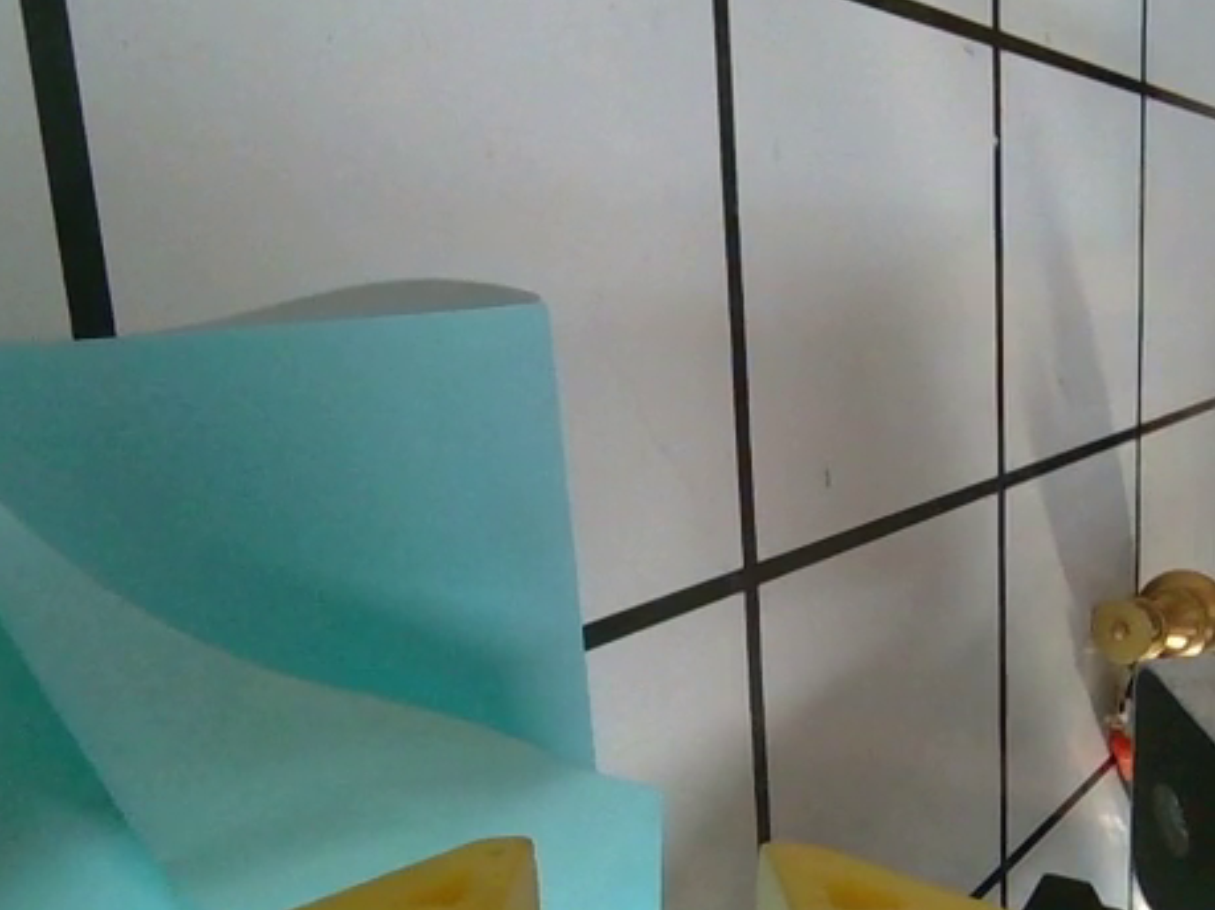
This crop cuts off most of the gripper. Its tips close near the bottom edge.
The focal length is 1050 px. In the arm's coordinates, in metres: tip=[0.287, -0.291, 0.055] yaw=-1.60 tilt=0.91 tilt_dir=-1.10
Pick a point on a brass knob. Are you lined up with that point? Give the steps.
Brass knob: pixel (1181, 612)
Going straight down, the gripper lands at: (356, 782)
Offset right in the image ≈ 0.266 m
Offset up in the image ≈ -0.010 m, ignoring height (the point only appears above the landing spot because of the viewpoint)
Image right, in the arm's axes = (cos(yaw), sin(yaw)) = (cos(-1.60), sin(-1.60)) = (-0.029, -1.000)
Image up, in the arm's axes = (-sin(yaw), cos(yaw)) = (1.000, -0.029)
Move = offset right × image right + offset up × image up = 0.266 × (-0.029, -1.000) + (-0.010) × (1.000, -0.029) = (-0.018, -0.266) m
Goal = tip + move = (0.287, -0.291) + (-0.018, -0.266) = (0.269, -0.557) m
Length of the move = √((-0.018)² + (-0.266)²) = 0.267 m
Lined up (within 0.02 m)? 0.267 ≥ 0.02, so no
